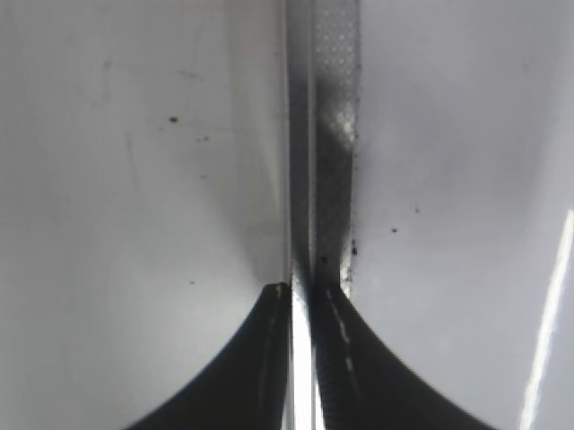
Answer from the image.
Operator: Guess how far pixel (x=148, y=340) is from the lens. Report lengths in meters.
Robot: Somewhere near 0.136 meters.
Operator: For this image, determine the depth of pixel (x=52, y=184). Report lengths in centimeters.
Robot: Roughly 11.7 centimeters from the viewpoint.
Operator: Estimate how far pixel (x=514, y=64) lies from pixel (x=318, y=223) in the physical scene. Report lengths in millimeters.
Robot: It comes to 60 millimeters.
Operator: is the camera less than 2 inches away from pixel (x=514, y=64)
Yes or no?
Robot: no
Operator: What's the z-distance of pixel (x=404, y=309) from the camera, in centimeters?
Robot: The depth is 12.8 centimeters.
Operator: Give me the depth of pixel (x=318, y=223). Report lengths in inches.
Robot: It's roughly 4.6 inches from the lens.
